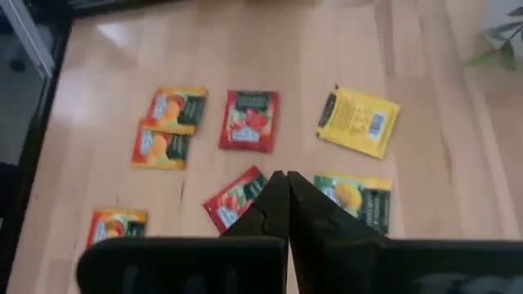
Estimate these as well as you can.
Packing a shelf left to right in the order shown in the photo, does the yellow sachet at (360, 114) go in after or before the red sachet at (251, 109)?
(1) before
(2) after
2
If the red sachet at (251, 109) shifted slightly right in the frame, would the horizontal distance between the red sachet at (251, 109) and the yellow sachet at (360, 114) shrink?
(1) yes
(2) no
1
